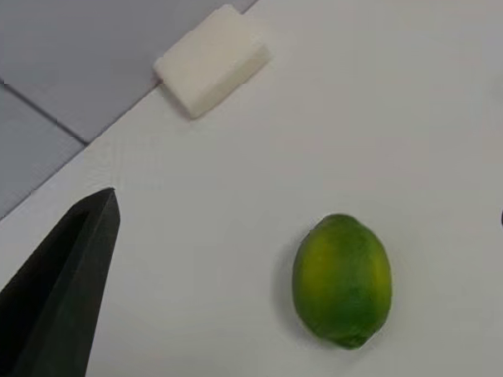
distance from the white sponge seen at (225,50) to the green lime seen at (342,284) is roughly 0.23 metres
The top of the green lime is 0.06 metres above the tabletop.
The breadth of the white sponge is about 0.08 metres.
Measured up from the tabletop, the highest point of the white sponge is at 0.03 metres.
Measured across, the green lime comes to 0.06 metres.
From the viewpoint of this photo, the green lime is 0.33 metres away.
